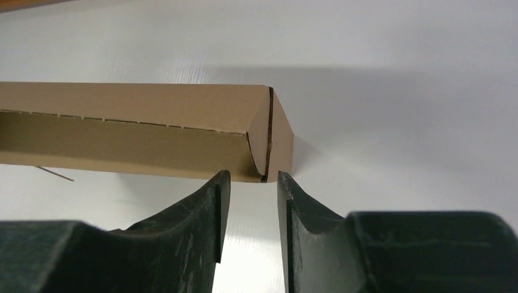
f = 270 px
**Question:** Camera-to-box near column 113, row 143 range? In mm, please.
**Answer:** Roughly 216 mm.

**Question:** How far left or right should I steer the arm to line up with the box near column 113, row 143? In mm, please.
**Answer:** 118 mm to the left.

